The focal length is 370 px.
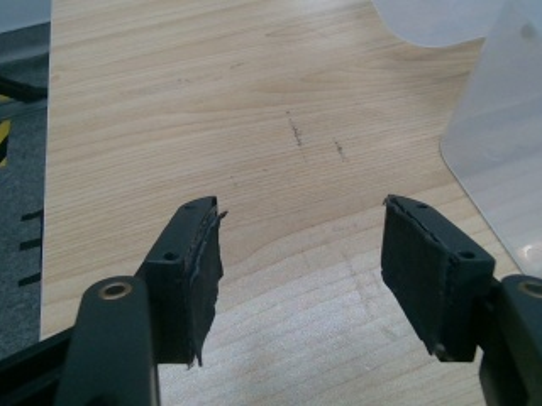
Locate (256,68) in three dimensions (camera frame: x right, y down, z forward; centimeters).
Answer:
(-1.0, -9.3, 25.4)

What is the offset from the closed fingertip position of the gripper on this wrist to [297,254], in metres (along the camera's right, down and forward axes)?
(0.005, 0.018, 0.068)

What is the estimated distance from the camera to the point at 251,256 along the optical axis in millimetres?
182

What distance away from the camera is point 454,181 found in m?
0.198

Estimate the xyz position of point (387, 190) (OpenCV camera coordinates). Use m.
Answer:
(0.062, -0.007, 0.198)

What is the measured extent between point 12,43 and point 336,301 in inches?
58.94

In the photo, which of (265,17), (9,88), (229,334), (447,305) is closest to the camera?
(447,305)

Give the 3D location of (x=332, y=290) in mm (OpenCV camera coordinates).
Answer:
(29, 40, 171)

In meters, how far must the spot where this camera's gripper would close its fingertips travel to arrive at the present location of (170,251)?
0.048

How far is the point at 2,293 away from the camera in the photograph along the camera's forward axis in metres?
0.803

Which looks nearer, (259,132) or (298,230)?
(298,230)

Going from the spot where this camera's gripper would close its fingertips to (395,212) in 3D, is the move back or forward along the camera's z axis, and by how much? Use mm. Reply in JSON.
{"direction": "back", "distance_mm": 18}

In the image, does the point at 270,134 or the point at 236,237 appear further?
the point at 270,134

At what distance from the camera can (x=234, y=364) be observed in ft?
0.514

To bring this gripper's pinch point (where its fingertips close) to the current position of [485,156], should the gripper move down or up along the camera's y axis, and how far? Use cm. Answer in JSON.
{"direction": "up", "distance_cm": 2.9}

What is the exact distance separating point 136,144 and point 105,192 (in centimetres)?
3.6

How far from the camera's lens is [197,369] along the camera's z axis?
156 mm

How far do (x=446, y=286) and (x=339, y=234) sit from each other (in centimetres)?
11.2

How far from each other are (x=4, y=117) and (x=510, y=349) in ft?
4.453

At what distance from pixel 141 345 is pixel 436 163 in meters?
0.192

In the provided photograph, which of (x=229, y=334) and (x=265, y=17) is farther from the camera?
(x=265, y=17)

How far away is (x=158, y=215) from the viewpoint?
197 mm

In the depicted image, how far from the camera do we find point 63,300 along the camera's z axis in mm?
175

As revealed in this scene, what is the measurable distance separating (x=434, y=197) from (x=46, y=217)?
21.0 cm

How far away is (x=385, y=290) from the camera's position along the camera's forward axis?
17.0cm

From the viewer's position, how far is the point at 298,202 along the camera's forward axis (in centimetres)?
19.7

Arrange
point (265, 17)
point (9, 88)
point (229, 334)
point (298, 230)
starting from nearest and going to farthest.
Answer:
1. point (229, 334)
2. point (298, 230)
3. point (265, 17)
4. point (9, 88)
